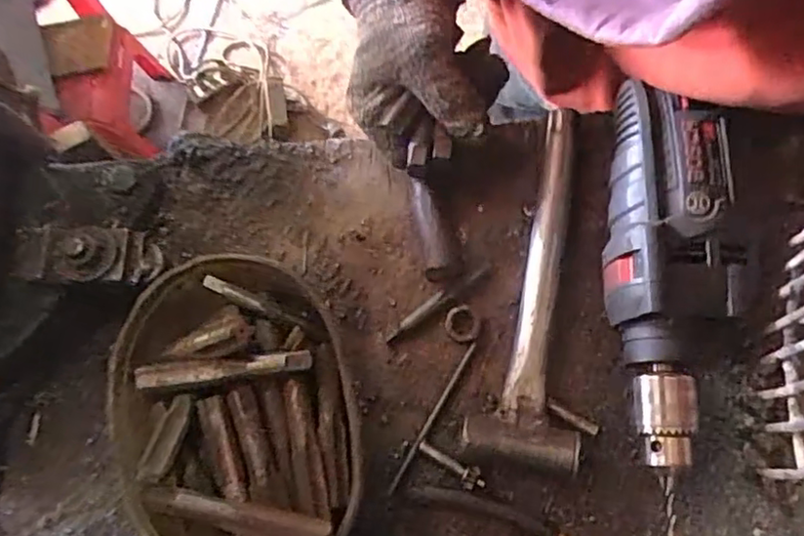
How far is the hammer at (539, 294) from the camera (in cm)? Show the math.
Edge pixels: (555, 110), (555, 472)
Actual span across the view ≈ 24.2 cm
Span in pixels = 472 - 110 = 362 px
Focal length ≈ 640 px
Distance = focal length · actual span / span in pixels = 640 · 24.2 / 362 = 42.8 cm
